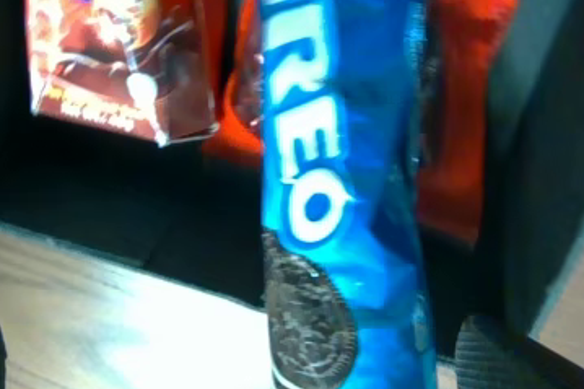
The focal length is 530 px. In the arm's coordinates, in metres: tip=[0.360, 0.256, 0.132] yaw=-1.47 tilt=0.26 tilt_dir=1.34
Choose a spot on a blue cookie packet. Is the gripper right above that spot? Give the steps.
Blue cookie packet: pixel (334, 150)
Going straight down, the gripper lands at: (257, 264)
Gap right in the image ≈ 0.016 m
Gap up in the image ≈ 0.029 m
Image right, in the arm's axes = (cos(yaw), sin(yaw)) = (cos(-1.47), sin(-1.47)) = (0.101, -0.995)
Image up, in the arm's axes = (-sin(yaw), cos(yaw)) = (0.995, 0.101)
Move = gap right × image right + gap up × image up = 0.016 × (0.101, -0.995) + 0.029 × (0.995, 0.101) = (0.030, -0.013) m
New position = tip + move = (0.360, 0.256) + (0.030, -0.013) = (0.390, 0.243) m
Distance to move = √(0.030² + (-0.013)²) = 0.033 m
Lined up (within 0.02 m)? 0.033 ≥ 0.02, so no
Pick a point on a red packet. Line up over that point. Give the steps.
Red packet: pixel (488, 36)
Going straight down, the gripper lands at: (257, 264)
Gap right in the image ≈ 0.059 m
Gap up in the image ≈ 0.046 m
Image right, in the arm's axes = (cos(yaw), sin(yaw)) = (cos(-1.47), sin(-1.47)) = (0.101, -0.995)
Image up, in the arm's axes = (-sin(yaw), cos(yaw)) = (0.995, 0.101)
Move = gap right × image right + gap up × image up = 0.059 × (0.101, -0.995) + 0.046 × (0.995, 0.101) = (0.052, -0.054) m
New position = tip + move = (0.360, 0.256) + (0.052, -0.054) = (0.412, 0.202) m
Distance to move = √(0.052² + (-0.054)²) = 0.075 m
Lined up already (within 0.02 m)? 0.075 ≥ 0.02, so no
